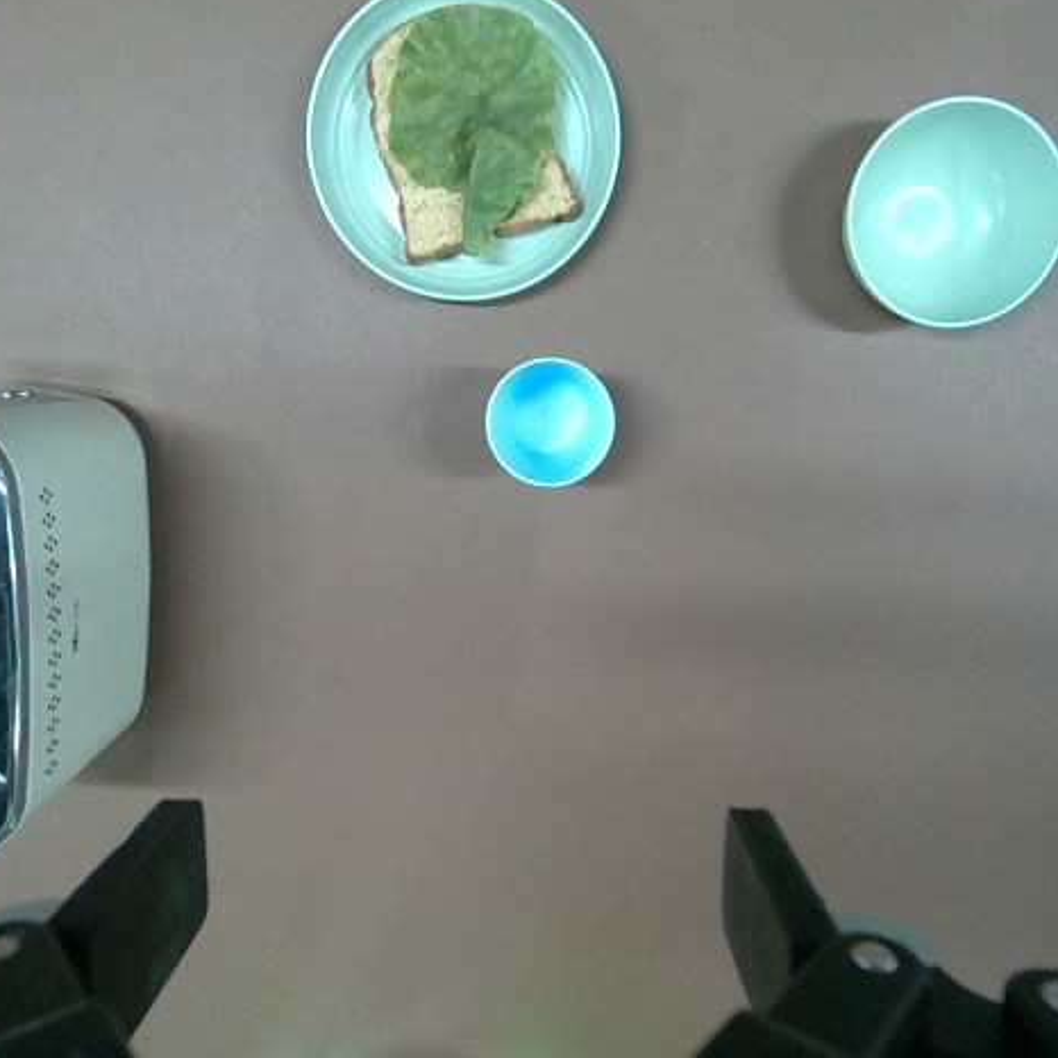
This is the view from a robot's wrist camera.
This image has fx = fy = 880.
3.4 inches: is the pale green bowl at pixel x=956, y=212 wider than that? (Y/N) Y
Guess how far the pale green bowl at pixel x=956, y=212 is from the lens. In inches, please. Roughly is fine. 22 inches
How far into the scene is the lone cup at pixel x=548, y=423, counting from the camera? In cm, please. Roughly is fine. 60 centimetres
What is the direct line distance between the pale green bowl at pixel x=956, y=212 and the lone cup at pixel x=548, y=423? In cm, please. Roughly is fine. 30 centimetres
